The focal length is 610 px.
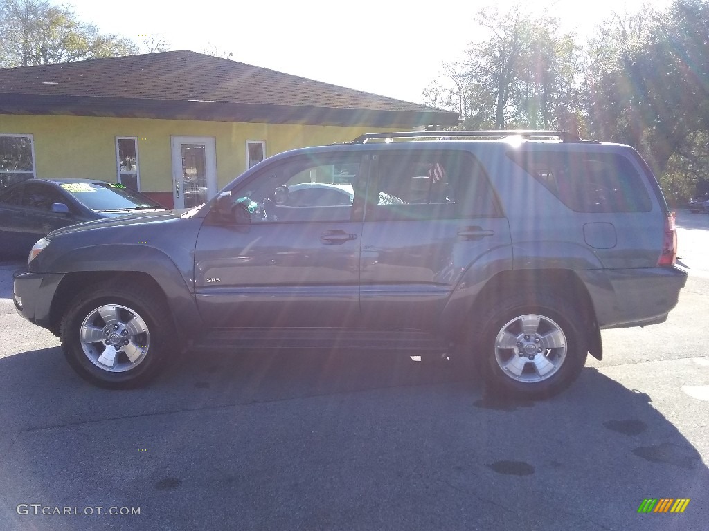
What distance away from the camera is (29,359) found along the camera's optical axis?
543 cm

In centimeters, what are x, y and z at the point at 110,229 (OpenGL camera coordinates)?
(-190, 28, -472)

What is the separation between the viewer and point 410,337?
4543 mm

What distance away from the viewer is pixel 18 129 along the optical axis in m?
14.3

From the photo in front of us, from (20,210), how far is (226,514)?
8622 millimetres

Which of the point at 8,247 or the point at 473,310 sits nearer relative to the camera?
the point at 473,310

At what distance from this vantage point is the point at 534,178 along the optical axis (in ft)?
14.9

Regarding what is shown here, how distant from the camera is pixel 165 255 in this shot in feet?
15.0

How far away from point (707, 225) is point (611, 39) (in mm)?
24243

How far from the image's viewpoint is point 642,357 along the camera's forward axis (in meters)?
5.63

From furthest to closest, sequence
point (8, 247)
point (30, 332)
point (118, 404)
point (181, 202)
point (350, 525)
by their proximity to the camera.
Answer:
1. point (181, 202)
2. point (8, 247)
3. point (30, 332)
4. point (118, 404)
5. point (350, 525)

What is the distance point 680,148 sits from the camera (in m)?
33.8

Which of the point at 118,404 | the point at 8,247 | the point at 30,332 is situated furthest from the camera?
the point at 8,247

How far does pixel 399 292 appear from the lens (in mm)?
4480

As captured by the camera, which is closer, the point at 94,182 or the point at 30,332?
the point at 30,332

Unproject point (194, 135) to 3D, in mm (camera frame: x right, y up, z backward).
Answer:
(-4059, 3319, -15414)

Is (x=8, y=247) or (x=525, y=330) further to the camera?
(x=8, y=247)

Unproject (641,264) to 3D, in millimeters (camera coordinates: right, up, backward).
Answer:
(2112, 8, -4461)

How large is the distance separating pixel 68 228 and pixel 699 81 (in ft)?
104

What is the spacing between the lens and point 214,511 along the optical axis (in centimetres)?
308

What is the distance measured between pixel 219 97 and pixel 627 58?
24316 mm

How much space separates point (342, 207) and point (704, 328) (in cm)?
438

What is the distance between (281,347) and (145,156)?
11.9 metres
